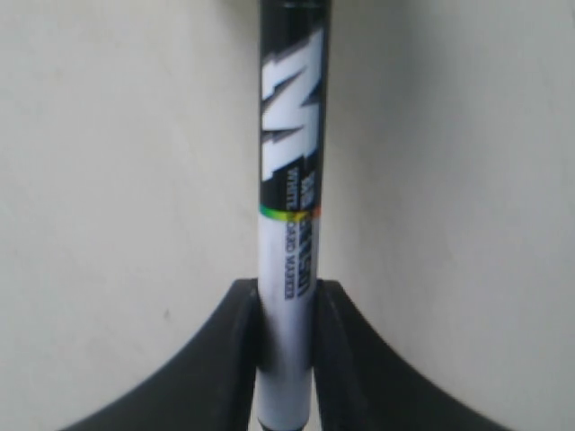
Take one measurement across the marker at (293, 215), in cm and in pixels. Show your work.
True span ~ 1.3 cm
Edges: (260, 215), (318, 215)
Span in the image = 318 - 260 = 58 px
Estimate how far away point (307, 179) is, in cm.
9.2
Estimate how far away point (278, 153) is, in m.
0.090
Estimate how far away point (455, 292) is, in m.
0.151
